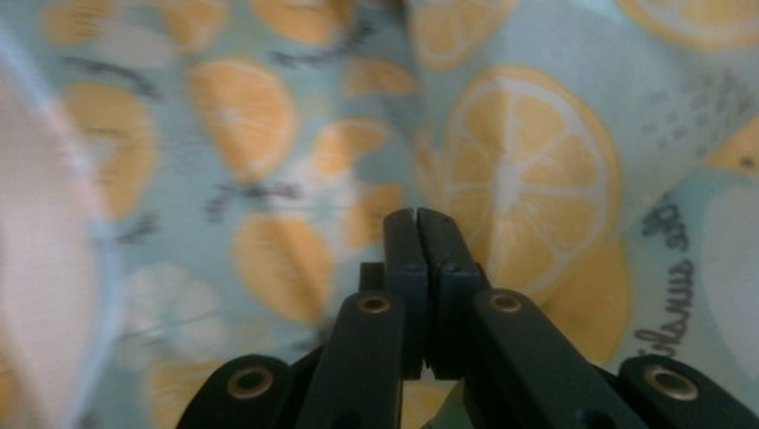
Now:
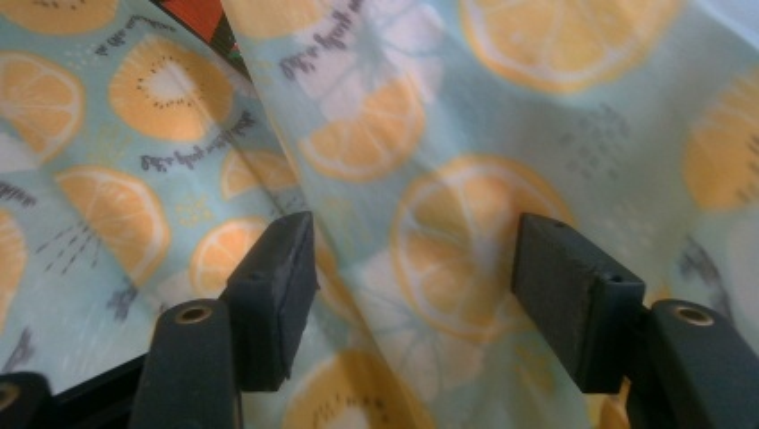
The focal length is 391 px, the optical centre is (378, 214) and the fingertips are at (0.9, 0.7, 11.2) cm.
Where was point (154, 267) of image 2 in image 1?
[286, 146]
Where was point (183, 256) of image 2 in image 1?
[310, 141]
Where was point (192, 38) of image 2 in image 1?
out of view
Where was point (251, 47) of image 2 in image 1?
out of view
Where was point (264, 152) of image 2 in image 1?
[381, 61]
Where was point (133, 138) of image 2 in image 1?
[268, 35]
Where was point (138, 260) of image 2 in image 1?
[272, 140]
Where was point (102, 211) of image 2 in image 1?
[243, 95]
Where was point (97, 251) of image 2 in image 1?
[235, 134]
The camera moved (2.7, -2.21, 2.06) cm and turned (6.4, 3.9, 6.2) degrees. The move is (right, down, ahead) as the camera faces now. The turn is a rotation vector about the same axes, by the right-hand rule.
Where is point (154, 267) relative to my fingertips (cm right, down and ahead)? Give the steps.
Match in image 1: (286, 146)
Lens distortion: small
With the camera's turn undone = (286, 146) rotated by (-6.4, -3.9, -6.2) degrees = (254, 201)
Parallax in x = 254 - 154 = 100 px
Pixels from centre = 254 - 378 = -124 px
Depth = (focal length · move right - pixels from centre · move ahead) / parallax = (391 · 2.7 - (-124) · 2.06) / 100 = (1055.7 - (-255.44)) / 100 = 1311.14 / 100 = 13.1 cm
Right of the camera = (x - centre x) · depth / focal length = (154 - 378) · 13.1 / 391 = -7.5 cm
Down from the camera = (y - centre y) · depth / focal length = (267 - 214) · 13.1 / 391 = 1.8 cm
From the fingertips = (right, down, depth) - fingertips = (-7.5, 1.8, 13.1) - (0.9, 0.7, 11.2) = (-8.4, 1.1, 1.9) cm
Is that point where the fingertips would close? no
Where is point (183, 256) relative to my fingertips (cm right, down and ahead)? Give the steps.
Match in image 1: (310, 141)
Lens distortion: small
With the camera's turn undone = (310, 141) rotated by (-6.4, -3.9, -6.2) degrees = (278, 194)
Parallax in x = 278 - 183 = 95 px
Pixels from centre = 278 - 378 = -100 px
Depth = (focal length · move right - pixels from centre · move ahead) / parallax = (391 · 2.7 - (-100) · 2.06) / 95 = (1055.7 - (-206)) / 95 = 1261.7 / 95 = 13.3 cm
Right of the camera = (x - centre x) · depth / focal length = (183 - 378) · 13.3 / 391 = -6.6 cm
Down from the camera = (y - centre y) · depth / focal length = (256 - 214) · 13.3 / 391 = 1.4 cm
From the fingertips = (right, down, depth) - fingertips = (-6.6, 1.4, 13.3) - (0.9, 0.7, 11.2) = (-7.5, 0.7, 2.1) cm
Is that point where the fingertips would close? no
